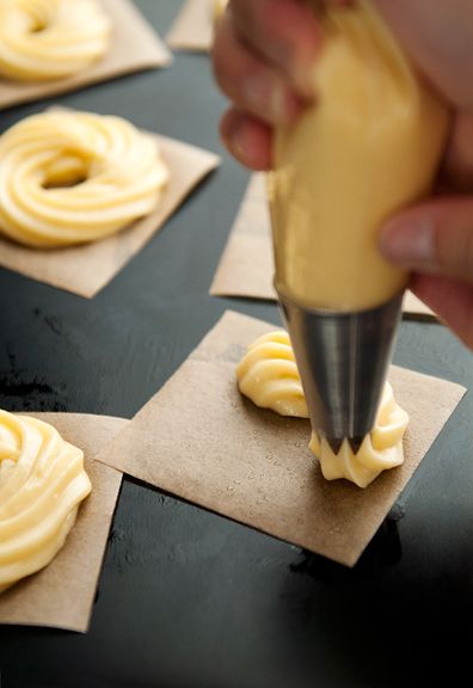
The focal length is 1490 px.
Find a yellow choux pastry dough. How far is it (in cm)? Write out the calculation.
Position in the image: (290, 400)
Edge pixels: (244, 356), (394, 466)
Span in the image = √((394 − 244)² + (466 − 356)²) = 186 px
Actual span ≈ 6.4 cm
Depth = focal length × actual span ÷ span in the image = 1490 × 6.4 ÷ 186 = 51.3 cm
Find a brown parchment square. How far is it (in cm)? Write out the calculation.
Position in the image: (266, 452)
Edge pixels: (130, 423), (410, 477)
Span in the image = √((410 − 130)² + (477 − 423)²) = 285 px
Actual span ≈ 9.6 cm
Depth = focal length × actual span ÷ span in the image = 1490 × 9.6 ÷ 285 = 50.2 cm
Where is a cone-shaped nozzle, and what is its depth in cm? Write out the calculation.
Position in the image: (343, 366)
Edge pixels: (338, 450), (342, 313)
Span in the image = √((342 − 338)² + (450 − 313)²) = 137 px
Actual span ≈ 4.0 cm
Depth = focal length × actual span ÷ span in the image = 1490 × 4.0 ÷ 137 = 43.5 cm
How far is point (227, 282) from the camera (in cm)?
58.1
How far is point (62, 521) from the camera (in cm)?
47.4
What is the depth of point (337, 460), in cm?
48.1
